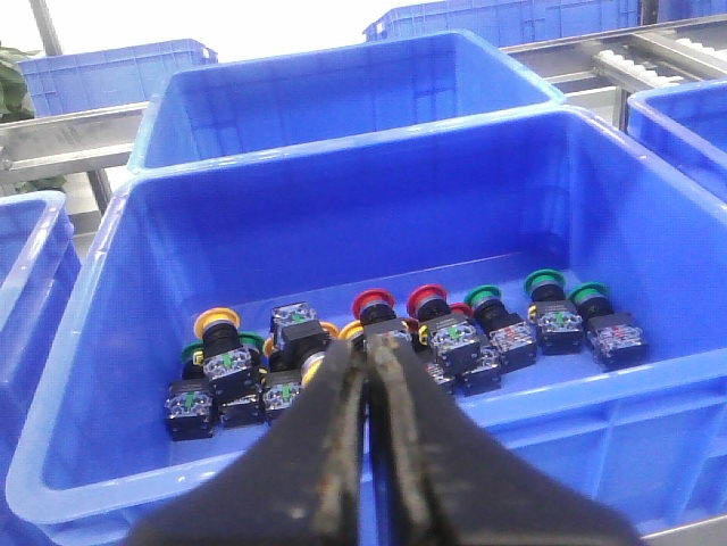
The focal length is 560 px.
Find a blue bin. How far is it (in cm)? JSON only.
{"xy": [220, 110], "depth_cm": 79.1}
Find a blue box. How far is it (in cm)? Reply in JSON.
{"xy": [66, 84], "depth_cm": 141.1}
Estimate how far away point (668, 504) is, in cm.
33.4
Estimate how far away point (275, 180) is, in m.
0.507
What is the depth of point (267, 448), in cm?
7.5
